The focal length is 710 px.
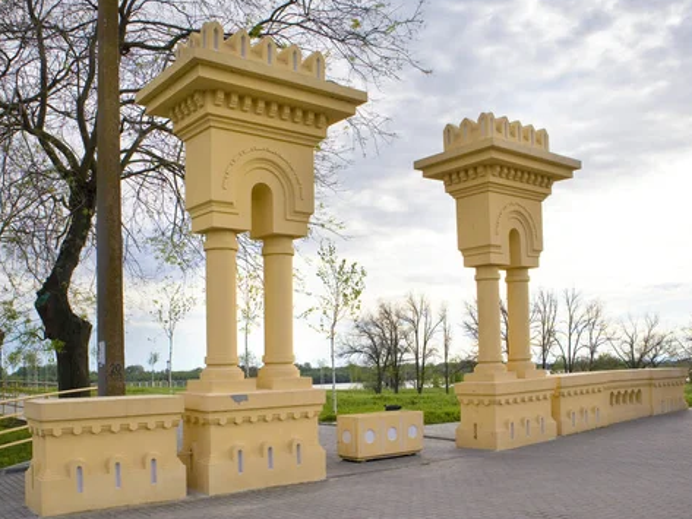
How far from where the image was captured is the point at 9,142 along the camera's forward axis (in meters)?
13.6

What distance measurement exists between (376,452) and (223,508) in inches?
142

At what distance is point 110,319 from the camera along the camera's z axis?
8776 millimetres

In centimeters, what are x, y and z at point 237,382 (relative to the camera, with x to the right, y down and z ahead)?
(-137, 155, 886)

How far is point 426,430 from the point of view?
15115 mm

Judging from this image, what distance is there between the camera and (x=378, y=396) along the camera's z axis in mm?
32815

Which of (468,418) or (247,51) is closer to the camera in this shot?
(247,51)

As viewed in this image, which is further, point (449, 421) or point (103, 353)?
point (449, 421)

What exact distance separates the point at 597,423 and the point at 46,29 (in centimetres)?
1370

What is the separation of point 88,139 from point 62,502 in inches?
405

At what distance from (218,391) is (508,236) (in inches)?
263

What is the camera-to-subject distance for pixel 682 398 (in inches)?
718

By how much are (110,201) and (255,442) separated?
11.7ft

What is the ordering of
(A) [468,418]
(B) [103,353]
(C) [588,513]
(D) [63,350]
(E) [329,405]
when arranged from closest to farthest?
(C) [588,513], (B) [103,353], (A) [468,418], (D) [63,350], (E) [329,405]

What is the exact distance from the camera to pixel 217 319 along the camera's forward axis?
8990mm

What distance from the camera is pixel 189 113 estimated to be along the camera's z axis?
9.16 metres

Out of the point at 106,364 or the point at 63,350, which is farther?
the point at 63,350

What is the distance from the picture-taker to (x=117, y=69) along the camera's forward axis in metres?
9.45

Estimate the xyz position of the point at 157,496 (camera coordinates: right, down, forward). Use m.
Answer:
(-2.14, 2.68, 7.92)

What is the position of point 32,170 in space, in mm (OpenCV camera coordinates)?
(-5846, -1666, 13109)

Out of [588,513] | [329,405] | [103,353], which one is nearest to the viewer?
[588,513]

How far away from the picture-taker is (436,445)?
12711mm

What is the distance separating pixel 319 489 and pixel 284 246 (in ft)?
10.7
